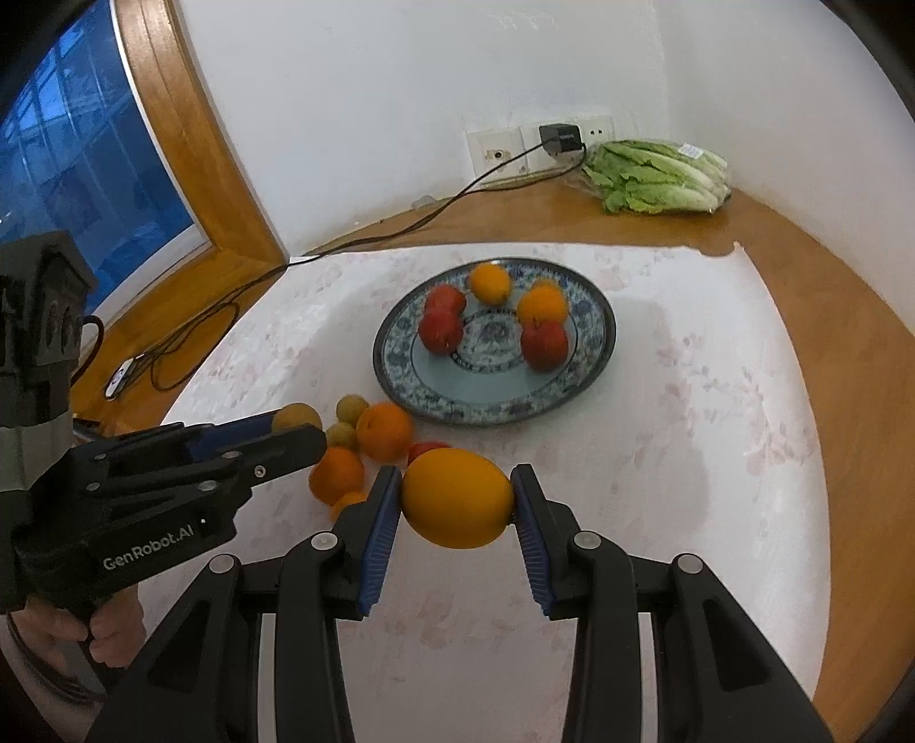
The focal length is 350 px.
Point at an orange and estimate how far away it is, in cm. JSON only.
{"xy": [456, 496], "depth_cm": 10.2}
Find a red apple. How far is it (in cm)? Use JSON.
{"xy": [440, 326], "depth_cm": 24.1}
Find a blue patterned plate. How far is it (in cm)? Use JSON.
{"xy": [481, 385], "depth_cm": 23.3}
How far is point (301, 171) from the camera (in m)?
0.416
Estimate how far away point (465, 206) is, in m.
0.464
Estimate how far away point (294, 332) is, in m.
0.341
